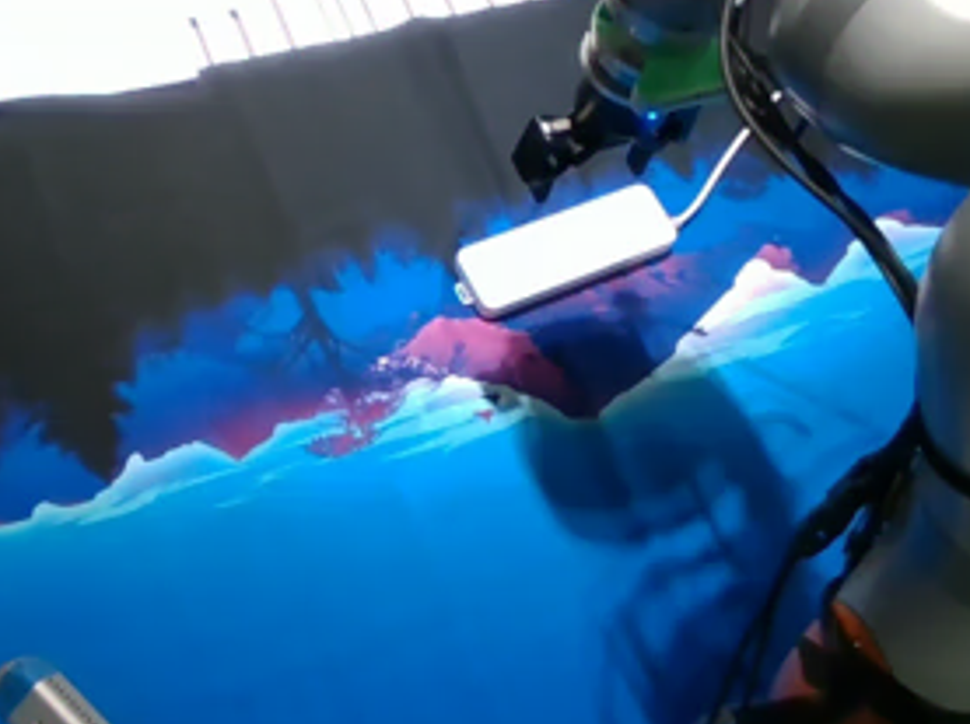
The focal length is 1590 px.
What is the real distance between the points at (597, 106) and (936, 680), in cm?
50.7
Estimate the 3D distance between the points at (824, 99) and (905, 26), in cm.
6.1
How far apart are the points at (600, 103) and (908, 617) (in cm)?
47.2
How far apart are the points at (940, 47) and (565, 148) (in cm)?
46.9
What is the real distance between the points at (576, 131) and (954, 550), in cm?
49.6
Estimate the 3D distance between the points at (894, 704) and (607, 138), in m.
0.51
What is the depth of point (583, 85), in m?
1.22
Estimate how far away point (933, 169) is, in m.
0.86
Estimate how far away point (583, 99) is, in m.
1.23
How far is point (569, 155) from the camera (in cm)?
127.0
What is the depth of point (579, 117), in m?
1.24
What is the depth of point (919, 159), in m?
0.86
